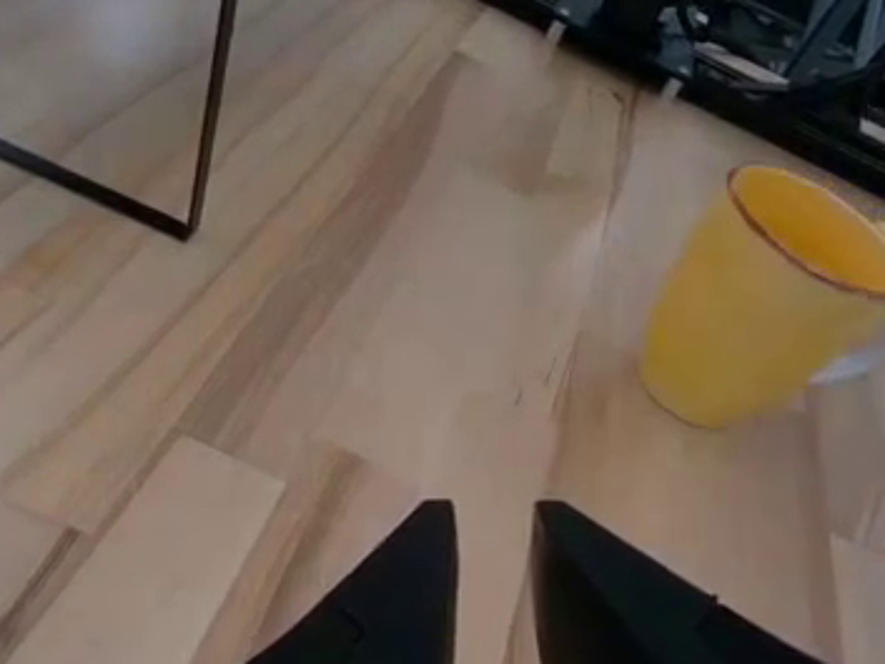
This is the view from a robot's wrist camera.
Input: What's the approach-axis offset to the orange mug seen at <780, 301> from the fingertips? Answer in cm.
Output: ~22.5 centimetres
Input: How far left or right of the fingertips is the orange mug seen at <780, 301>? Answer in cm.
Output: right: 13.0 centimetres
